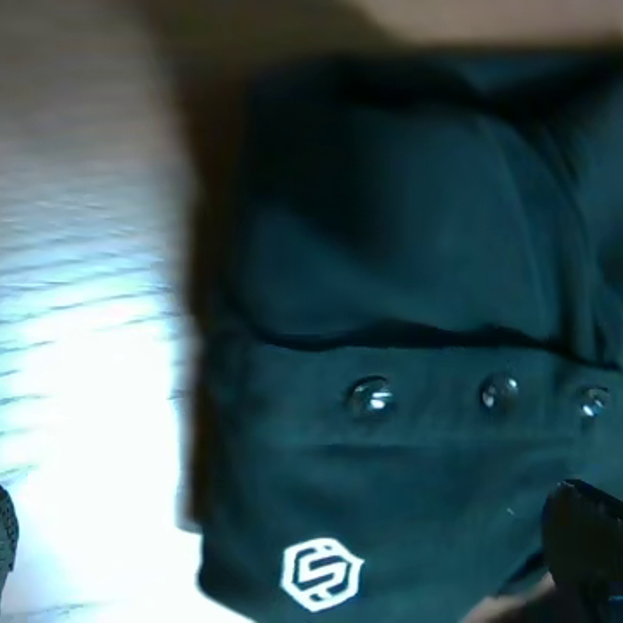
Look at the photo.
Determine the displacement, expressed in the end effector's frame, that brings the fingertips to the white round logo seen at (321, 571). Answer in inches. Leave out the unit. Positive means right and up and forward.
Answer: +0.5, -2.3, +1.4
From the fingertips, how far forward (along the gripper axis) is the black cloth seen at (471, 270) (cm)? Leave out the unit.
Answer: 6.5
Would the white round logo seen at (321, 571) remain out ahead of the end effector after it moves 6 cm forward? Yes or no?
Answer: No.
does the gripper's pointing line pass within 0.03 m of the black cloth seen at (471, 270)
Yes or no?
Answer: No.
